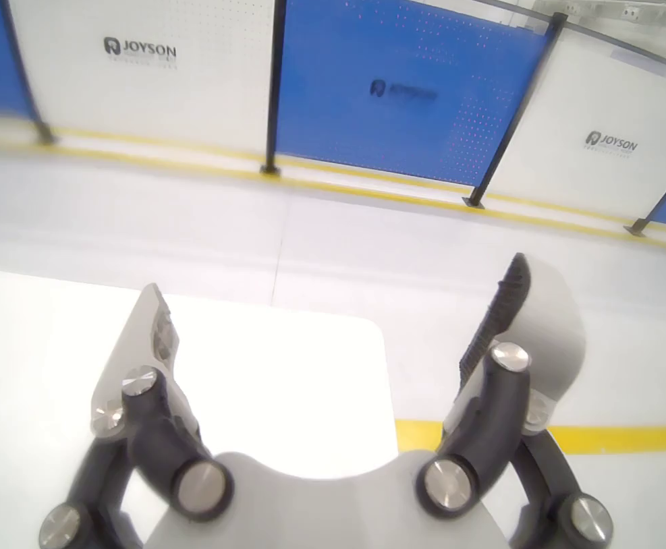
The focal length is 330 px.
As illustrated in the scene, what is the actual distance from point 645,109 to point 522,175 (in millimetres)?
819

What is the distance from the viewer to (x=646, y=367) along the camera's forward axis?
1361 millimetres

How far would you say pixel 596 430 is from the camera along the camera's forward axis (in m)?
1.09

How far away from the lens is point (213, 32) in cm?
165.6

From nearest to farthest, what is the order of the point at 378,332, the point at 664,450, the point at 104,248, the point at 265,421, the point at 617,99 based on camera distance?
the point at 265,421, the point at 378,332, the point at 664,450, the point at 104,248, the point at 617,99

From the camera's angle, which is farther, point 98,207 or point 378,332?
point 98,207

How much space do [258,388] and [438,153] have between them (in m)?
2.10

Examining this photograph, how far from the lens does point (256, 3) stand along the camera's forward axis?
1566mm

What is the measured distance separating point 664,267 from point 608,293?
2.474ft

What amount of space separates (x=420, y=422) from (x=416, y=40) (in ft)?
6.10

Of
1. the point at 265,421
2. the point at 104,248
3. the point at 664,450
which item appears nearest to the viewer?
the point at 265,421

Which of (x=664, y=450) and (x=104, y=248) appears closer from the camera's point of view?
(x=664, y=450)

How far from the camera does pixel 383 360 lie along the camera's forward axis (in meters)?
0.45

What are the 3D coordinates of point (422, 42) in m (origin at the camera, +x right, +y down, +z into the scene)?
(0.482, -1.256, 1.675)

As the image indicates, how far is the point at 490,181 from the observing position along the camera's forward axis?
2226 millimetres

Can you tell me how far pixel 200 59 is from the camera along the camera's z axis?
1.75 meters

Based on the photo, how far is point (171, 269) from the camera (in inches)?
55.12

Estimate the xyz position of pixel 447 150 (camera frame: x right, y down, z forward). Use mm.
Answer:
(747, -814, 2074)

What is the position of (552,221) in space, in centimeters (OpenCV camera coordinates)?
(155.9, -37.5, 222.0)

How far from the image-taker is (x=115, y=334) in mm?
410

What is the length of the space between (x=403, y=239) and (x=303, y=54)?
1144 millimetres

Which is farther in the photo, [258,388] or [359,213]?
[359,213]

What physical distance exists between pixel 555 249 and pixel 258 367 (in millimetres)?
2175
